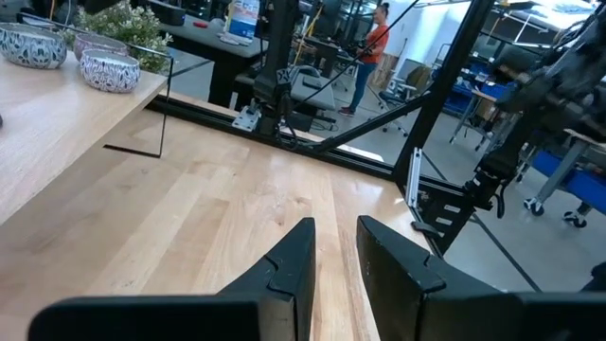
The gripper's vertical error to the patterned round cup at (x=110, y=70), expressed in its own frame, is 1.9 in up.
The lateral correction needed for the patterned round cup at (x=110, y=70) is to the left.
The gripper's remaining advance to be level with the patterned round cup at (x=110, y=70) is 10.6 in.
